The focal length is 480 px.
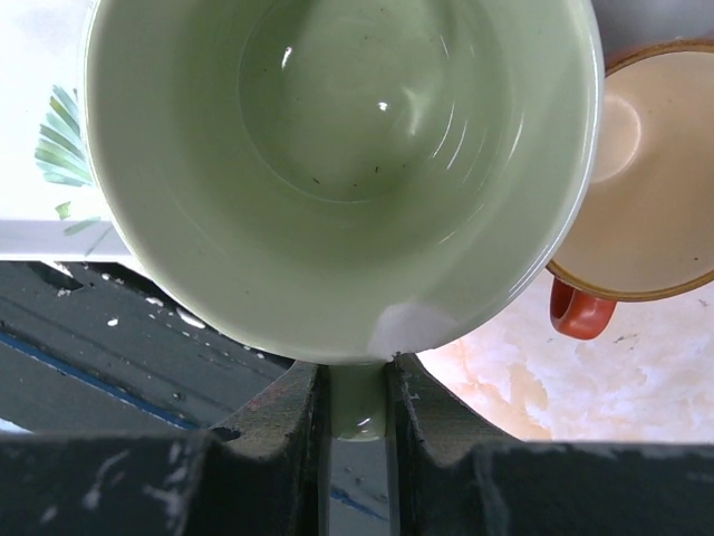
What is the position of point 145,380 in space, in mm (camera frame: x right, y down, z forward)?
(-105, 56, 242)

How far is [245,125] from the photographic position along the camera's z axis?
0.14m

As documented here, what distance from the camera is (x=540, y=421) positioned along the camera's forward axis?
225 millimetres

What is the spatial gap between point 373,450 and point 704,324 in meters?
0.16

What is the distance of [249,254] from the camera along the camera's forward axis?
12.2 cm

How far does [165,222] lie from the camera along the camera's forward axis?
107 millimetres

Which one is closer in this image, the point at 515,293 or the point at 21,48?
the point at 515,293

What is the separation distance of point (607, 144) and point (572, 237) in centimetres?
2.7

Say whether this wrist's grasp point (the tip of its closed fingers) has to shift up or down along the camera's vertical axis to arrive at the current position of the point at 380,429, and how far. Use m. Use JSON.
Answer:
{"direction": "down", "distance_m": 0.019}

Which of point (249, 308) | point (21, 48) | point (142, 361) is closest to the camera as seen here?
point (249, 308)

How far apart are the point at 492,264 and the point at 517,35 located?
2.01 inches

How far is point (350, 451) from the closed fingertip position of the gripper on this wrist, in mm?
121

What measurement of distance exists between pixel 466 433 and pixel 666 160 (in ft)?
0.32

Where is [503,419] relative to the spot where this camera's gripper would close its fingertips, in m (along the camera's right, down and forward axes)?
(0.069, 0.051, 0.079)

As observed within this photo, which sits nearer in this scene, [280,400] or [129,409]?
[280,400]

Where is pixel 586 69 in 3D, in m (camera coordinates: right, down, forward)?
(0.043, -0.037, 0.089)

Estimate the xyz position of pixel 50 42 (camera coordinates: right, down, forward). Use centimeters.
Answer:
(-10.8, -7.9, 17.3)

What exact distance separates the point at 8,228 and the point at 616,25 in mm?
243

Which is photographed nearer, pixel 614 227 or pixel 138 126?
pixel 138 126

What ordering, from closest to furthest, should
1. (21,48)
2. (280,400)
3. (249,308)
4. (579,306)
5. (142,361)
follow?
(280,400)
(249,308)
(579,306)
(21,48)
(142,361)

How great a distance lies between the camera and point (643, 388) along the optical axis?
0.21m

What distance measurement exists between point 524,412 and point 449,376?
4.1 cm

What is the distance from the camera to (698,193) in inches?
4.62

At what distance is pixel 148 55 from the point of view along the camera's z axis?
0.09 m

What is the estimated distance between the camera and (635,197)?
12.6 cm

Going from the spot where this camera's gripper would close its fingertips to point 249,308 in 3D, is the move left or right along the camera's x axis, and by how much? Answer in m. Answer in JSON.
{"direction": "left", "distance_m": 0.026}

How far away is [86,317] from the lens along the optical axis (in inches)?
9.09
